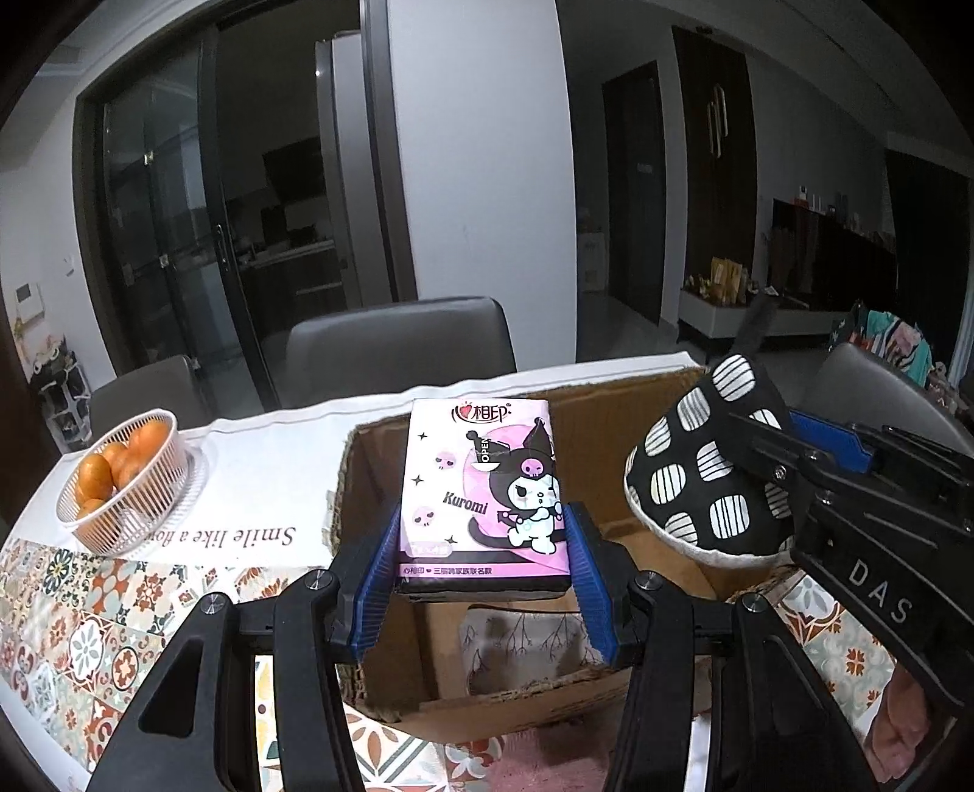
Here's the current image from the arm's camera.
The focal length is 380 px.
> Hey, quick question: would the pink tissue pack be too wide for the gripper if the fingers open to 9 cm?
no
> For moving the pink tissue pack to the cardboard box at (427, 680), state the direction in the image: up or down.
down
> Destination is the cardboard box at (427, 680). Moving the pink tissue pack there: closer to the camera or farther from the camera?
farther
